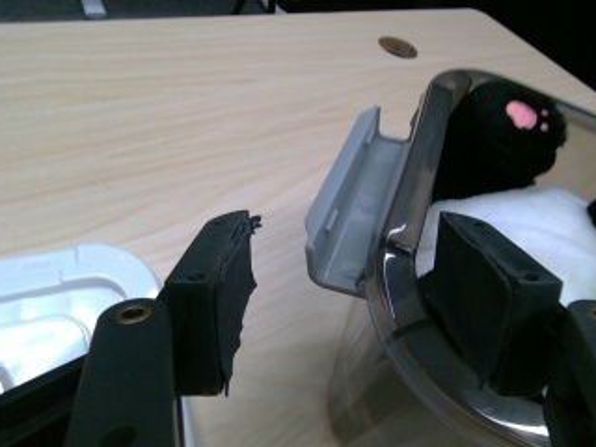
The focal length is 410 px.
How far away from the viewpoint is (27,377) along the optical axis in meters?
0.18

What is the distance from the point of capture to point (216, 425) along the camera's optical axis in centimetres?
18.9

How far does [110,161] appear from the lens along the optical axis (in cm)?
27.4

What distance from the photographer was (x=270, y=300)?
234 mm

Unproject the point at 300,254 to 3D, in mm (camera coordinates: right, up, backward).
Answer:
(2, -20, -260)

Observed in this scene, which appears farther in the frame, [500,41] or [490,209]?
[500,41]

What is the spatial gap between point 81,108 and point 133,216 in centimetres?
10.9

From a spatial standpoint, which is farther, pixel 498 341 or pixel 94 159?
pixel 94 159

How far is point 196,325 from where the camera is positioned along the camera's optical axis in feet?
0.24

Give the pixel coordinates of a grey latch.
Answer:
[349, 213]

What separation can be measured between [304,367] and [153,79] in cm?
26.3

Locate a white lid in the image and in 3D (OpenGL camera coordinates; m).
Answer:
[17,300], at (-0.137, -0.038, -0.201)

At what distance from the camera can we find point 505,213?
0.17 meters

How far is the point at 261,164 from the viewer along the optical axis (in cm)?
30.2

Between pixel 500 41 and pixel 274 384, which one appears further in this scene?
pixel 500 41

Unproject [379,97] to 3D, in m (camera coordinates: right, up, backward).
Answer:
(0.080, 0.124, -0.397)

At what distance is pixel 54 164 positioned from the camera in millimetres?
262

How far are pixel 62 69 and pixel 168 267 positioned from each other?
0.20 m

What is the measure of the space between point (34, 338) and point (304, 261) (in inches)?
5.75
